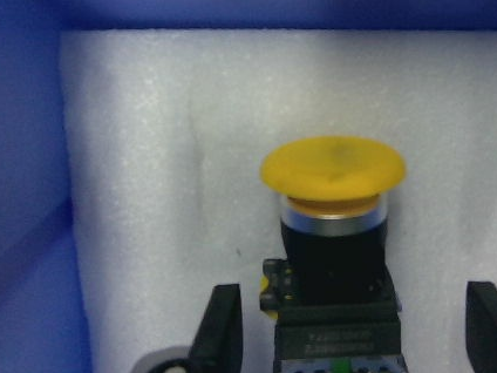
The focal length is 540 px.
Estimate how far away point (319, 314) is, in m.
0.144
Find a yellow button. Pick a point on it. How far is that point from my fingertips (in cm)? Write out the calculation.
Where the fingertips would meet: at (351, 309), depth ~ 16.0 cm
Yellow button: at (322, 168), depth ~ 14.1 cm
Forward = object depth - fingertip depth = 14.1 - 16.0 = -1.9 cm
Right of the fingertips ~ -0.9 cm
Down from the fingertips ~ -4.4 cm
Total distance = sqrt(forward**2 + right**2 + down**2) = sqrt((-1.9)**2 + (-0.9)**2 + (-4.4)**2) = 4.9 cm
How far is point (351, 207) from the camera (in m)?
0.139
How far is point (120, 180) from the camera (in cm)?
16.3
